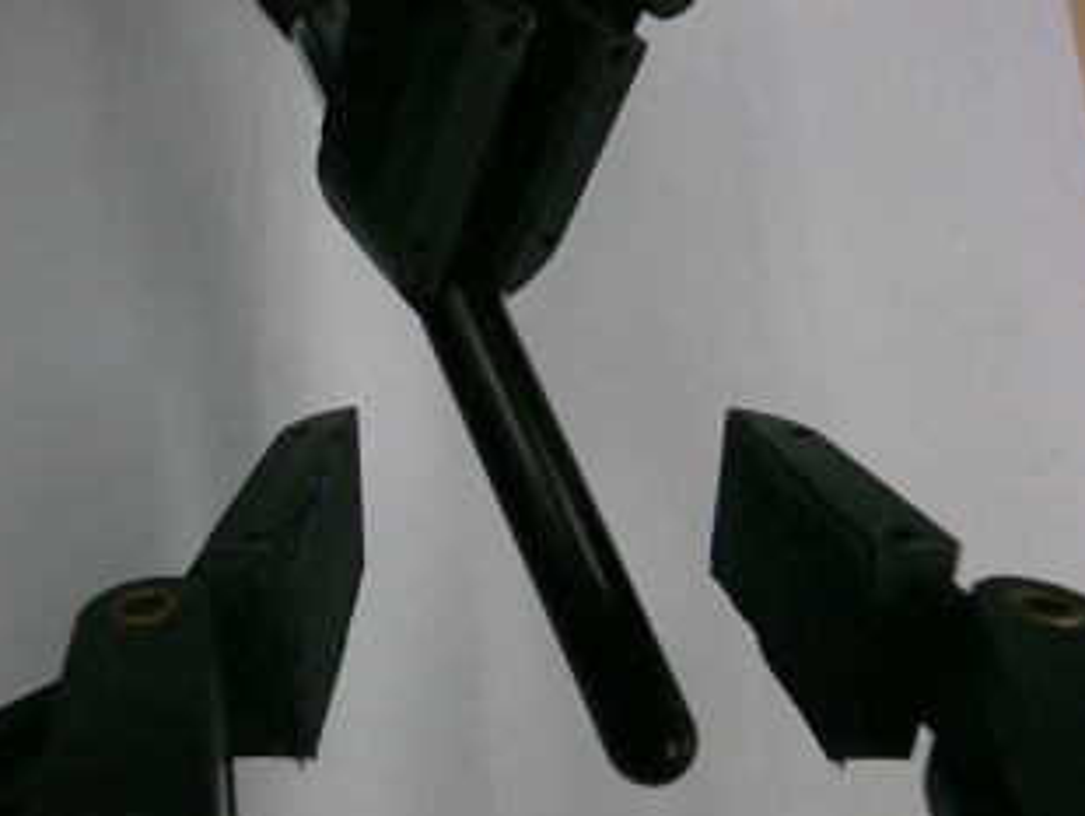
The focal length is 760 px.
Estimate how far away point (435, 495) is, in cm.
19.7
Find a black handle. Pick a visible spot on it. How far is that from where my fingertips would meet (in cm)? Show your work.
Where the fingertips would meet: pixel (534, 464), depth ≈ 11.2 cm
Black handle: pixel (617, 660), depth ≈ 9.2 cm
Ahead = object depth − fingertip depth = 9.2 − 11.2 = -2.0 cm
Right of the fingertips ≈ 0.8 cm
Down from the fingertips ≈ 2.2 cm
Straight-line distance = √(ahead² + right² + down²) = √((-2.0)² + 0.8² + 2.2²) = 3.1 cm
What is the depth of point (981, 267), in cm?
32.5
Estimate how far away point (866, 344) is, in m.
0.282
